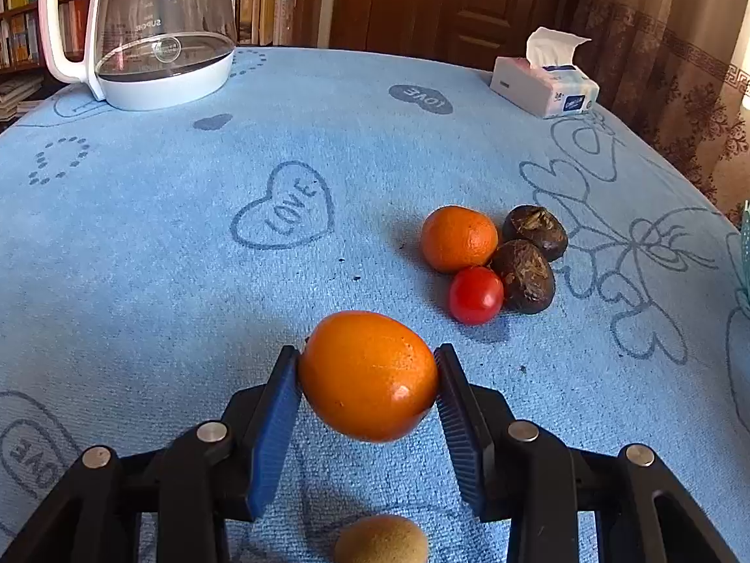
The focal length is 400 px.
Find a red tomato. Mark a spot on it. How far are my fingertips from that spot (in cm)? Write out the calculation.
Where the fingertips would meet: at (366, 357), depth: about 13.1 cm
Red tomato: at (477, 291), depth: about 17.9 cm
Ahead = object depth - fingertip depth = 17.9 - 13.1 = 4.8 cm
Right of the fingertips: about 5.1 cm
Down from the fingertips: about -1.7 cm
Total distance = sqrt(ahead^2 + right^2 + down^2) = sqrt(4.8^2 + 5.1^2 + (-1.7)^2) = 7.2 cm
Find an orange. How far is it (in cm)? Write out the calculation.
Location: (365, 371)
Edge pixels: (306, 345), (429, 407)
Size in pixels = sqrt((429 - 306)^2 + (407 - 345)^2) = 138 px
Real size: about 3.8 cm
Depth = focal length * real size / size in pixels = 400 * 3.8 / 138 = 11.0 cm
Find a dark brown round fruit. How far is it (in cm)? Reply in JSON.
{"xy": [521, 265], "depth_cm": 18.6}
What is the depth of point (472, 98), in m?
0.42
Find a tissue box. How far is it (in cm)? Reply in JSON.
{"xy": [546, 92], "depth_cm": 40.1}
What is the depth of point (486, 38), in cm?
119.7
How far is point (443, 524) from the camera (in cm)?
11.6
